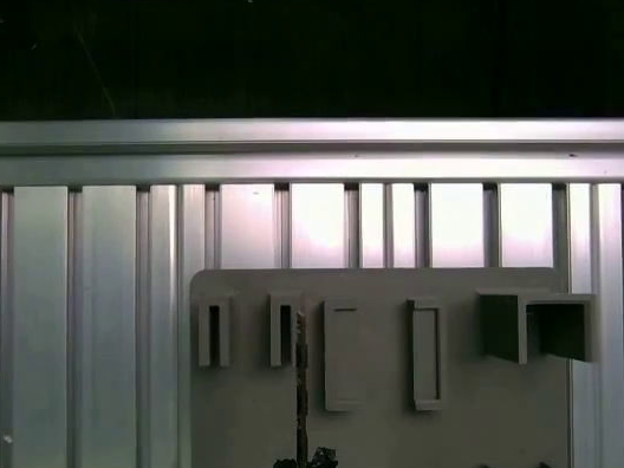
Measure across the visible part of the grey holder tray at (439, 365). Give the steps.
Physical size: about 20.8 cm
Edges: (192, 413), (567, 413)
Apparent size = 567 - 192 = 375 px
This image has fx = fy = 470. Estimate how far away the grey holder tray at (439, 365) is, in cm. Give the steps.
Distance from the camera = focal length * physical size / apparent size = 470 * 20.8 / 375 = 26.1 cm
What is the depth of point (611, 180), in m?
0.266
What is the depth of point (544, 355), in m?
0.258
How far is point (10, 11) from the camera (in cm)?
101.8
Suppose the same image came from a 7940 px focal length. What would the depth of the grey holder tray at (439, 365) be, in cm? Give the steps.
Distance from the camera = focal length * physical size / apparent size = 7940 * 20.8 / 375 = 440.4 cm
